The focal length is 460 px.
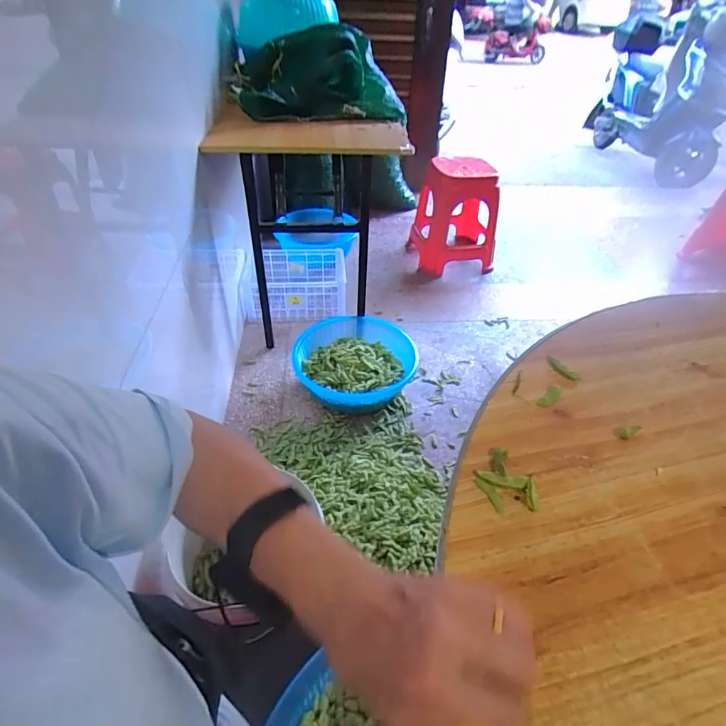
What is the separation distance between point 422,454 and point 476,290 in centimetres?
104.4

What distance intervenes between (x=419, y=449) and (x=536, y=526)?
1021mm

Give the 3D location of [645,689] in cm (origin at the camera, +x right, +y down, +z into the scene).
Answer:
(20.6, 23.8, 33.2)

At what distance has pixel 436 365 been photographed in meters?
1.747

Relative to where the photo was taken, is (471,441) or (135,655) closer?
(135,655)

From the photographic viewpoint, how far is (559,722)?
31.6cm

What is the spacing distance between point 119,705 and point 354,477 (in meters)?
1.071

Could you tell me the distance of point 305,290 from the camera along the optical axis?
1.913 meters

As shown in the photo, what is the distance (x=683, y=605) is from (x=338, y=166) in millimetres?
1602

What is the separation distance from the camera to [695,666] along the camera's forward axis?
344 mm

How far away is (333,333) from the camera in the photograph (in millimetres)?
1705

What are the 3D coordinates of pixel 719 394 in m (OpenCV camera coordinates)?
(0.444, 0.040, 0.567)

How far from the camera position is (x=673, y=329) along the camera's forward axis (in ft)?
2.192

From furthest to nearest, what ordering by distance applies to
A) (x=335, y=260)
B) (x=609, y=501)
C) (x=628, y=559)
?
1. (x=335, y=260)
2. (x=609, y=501)
3. (x=628, y=559)

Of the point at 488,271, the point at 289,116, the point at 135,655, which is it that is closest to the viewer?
the point at 135,655

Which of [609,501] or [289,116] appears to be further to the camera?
[289,116]

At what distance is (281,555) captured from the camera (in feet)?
1.016

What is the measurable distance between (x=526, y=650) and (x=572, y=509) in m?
0.222

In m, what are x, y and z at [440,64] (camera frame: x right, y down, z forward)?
(0.390, -1.502, 2.291)

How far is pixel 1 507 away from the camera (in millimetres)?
199

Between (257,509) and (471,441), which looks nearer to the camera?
(257,509)

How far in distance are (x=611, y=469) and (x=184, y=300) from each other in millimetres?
1669

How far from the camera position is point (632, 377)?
590mm
